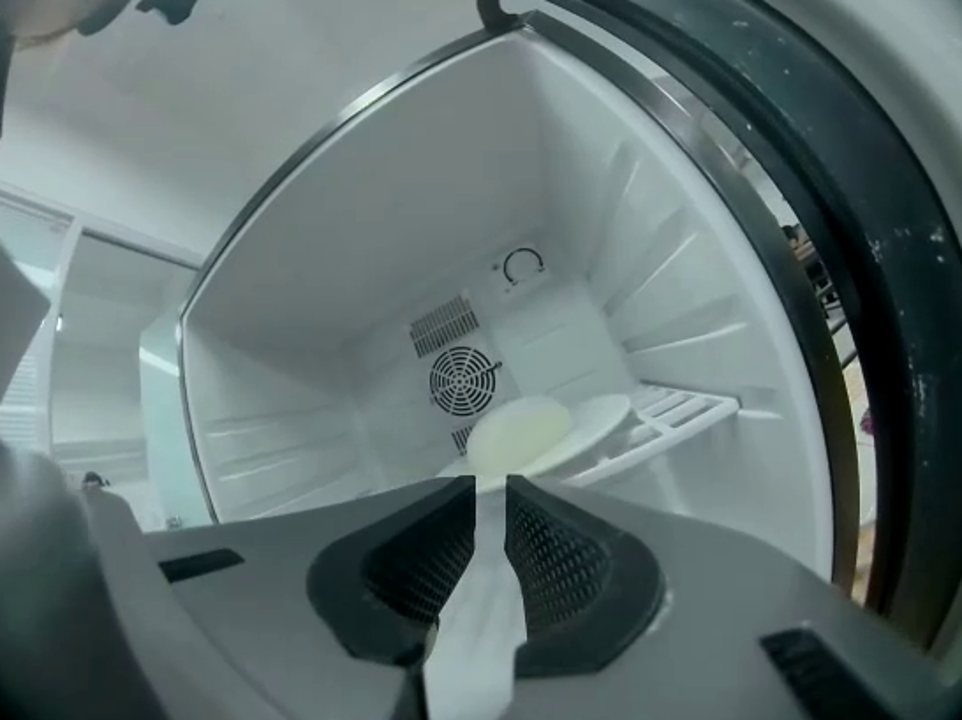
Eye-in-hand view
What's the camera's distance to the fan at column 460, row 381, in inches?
12.2 inches

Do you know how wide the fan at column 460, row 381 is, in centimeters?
8.1 centimeters

